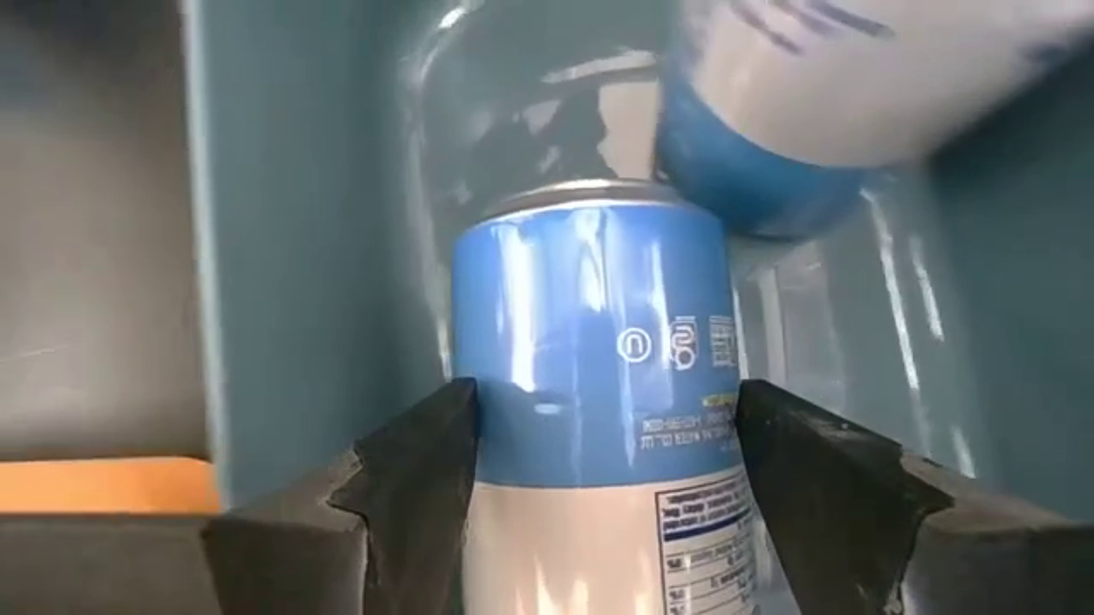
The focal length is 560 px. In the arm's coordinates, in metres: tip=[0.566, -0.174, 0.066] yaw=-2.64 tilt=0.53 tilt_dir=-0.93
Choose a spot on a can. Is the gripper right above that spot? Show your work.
Can: at (609, 515)
Going straight down, the gripper lands at: (608, 404)
Offset right in the image ≈ -0.001 m
Offset up in the image ≈ -0.020 m
Image right, in the arm's axes = (cos(yaw), sin(yaw)) = (cos(-2.64), sin(-2.64)) = (-0.877, -0.481)
Image up, in the arm's axes = (-sin(yaw), cos(yaw)) = (0.481, -0.877)
Move = offset right × image right + offset up × image up = -0.001 × (-0.877, -0.481) + (-0.020) × (0.481, -0.877) = (-0.009, 0.018) m
Target = tip + move = (0.566, -0.174) + (-0.009, 0.018) = (0.557, -0.156) m
Distance to move = √((-0.009)² + 0.018²) = 0.02012 m
Lined up (within 0.02 m)? 0.02012 ≥ 0.02, so no
